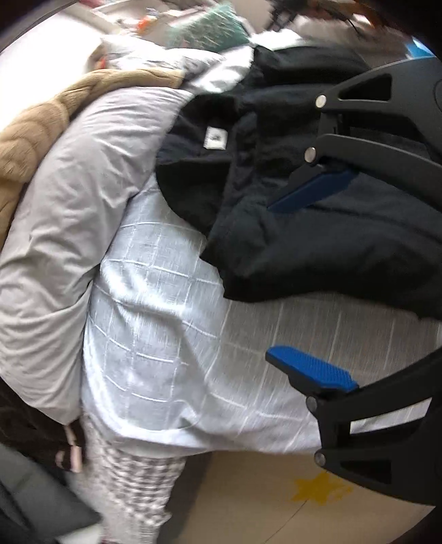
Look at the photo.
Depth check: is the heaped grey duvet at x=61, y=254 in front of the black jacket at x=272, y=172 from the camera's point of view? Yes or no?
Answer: no
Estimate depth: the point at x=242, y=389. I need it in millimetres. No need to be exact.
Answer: about 215mm
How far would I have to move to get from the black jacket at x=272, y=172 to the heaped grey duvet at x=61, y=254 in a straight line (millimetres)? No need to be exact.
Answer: about 347mm
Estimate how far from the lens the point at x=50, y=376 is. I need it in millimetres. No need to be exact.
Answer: about 264mm
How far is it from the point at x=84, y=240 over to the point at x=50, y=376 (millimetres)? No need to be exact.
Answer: about 263mm
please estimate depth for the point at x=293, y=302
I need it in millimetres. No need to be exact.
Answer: about 215mm
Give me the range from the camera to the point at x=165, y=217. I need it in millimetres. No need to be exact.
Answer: about 306mm
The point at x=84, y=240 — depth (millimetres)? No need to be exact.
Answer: about 306mm
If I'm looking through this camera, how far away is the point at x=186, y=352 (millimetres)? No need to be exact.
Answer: about 262mm
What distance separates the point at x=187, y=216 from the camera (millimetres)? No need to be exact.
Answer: about 279mm
